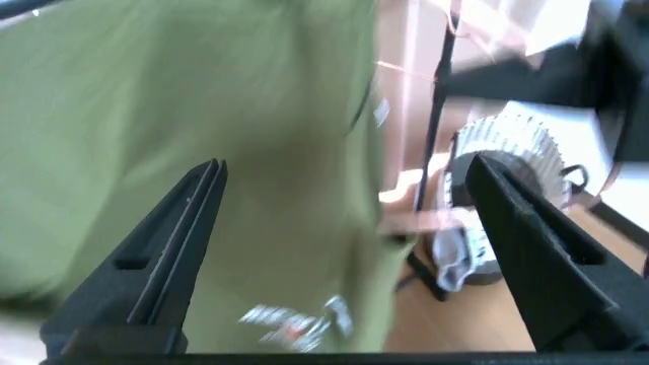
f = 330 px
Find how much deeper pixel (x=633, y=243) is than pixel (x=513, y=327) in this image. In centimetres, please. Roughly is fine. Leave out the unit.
17

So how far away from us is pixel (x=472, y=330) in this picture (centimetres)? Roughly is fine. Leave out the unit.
107

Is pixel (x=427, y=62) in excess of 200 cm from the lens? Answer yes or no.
no

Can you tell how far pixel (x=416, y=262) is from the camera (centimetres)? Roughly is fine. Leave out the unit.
121

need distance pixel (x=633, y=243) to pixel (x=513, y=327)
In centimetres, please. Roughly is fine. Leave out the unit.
64

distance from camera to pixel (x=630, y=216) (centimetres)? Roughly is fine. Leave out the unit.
124

